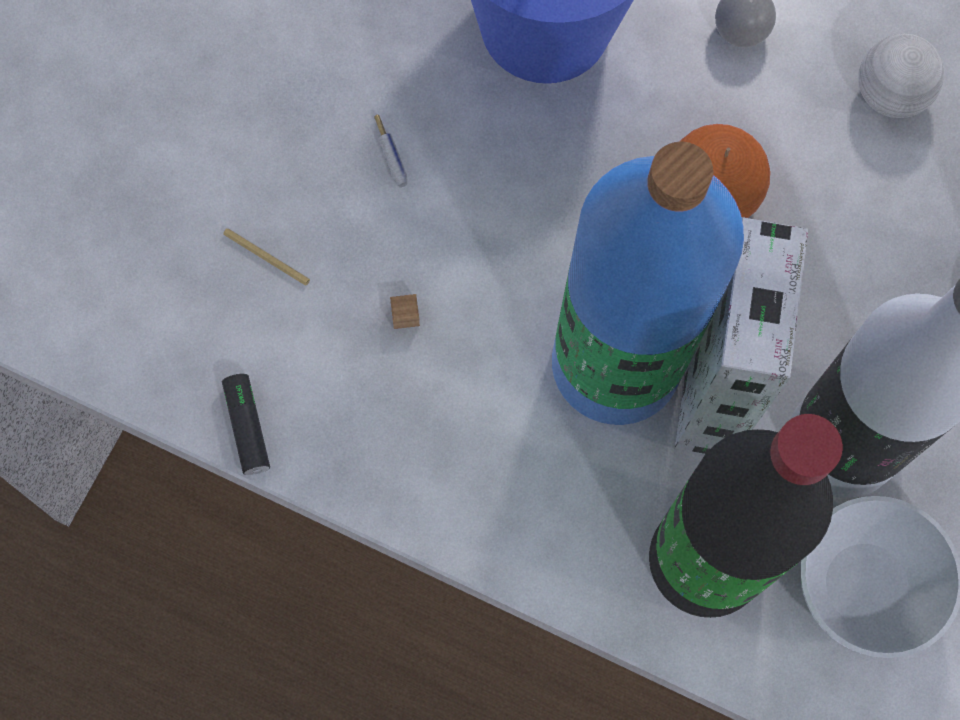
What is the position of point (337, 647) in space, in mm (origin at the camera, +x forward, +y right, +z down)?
(1911, -178, 358)

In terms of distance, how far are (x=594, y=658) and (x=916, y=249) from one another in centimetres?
97.3

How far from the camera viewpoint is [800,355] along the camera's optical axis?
1.039m

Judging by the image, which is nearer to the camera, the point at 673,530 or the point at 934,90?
the point at 673,530

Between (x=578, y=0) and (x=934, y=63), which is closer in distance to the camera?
(x=578, y=0)

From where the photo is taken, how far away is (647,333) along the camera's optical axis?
83.8 cm

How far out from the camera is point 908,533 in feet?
3.231

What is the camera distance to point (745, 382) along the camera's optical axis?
860mm

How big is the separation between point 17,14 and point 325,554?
984mm

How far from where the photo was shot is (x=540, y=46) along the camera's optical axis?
1.021 m

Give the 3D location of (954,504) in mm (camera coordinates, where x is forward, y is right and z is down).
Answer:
(1010, 312, 95)

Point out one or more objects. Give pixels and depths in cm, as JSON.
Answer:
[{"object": "plug", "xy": [391, 155], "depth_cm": 106.7}, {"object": "ball", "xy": [745, 21], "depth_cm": 107.1}]

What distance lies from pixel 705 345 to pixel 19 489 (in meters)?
1.075

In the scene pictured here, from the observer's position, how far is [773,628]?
0.983m

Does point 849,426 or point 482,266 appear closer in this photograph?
point 849,426

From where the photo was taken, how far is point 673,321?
82.0 centimetres

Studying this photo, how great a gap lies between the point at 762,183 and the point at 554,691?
3.378ft

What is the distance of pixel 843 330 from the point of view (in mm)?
1044
